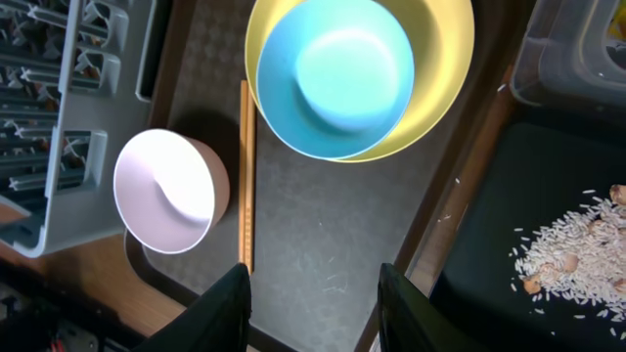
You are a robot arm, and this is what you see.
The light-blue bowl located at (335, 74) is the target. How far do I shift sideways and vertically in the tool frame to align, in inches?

It's 0.8 in right and 1.4 in up.

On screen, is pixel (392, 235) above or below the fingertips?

Pixel (392, 235) appears above the fingertips in the frame.

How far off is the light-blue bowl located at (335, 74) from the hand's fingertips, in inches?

I estimate 8.7 in.

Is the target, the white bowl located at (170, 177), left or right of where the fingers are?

Easy: left.

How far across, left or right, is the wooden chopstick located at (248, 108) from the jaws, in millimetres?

Approximately 61 mm left.

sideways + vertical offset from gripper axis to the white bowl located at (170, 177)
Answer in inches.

Move 6.1 in left and 3.0 in down.

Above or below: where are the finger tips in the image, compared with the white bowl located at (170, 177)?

The finger tips appear below the white bowl located at (170, 177) in the image.

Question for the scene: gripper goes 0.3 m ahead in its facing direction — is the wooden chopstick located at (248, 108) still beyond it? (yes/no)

No

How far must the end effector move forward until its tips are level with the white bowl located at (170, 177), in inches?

About 9.5 in.

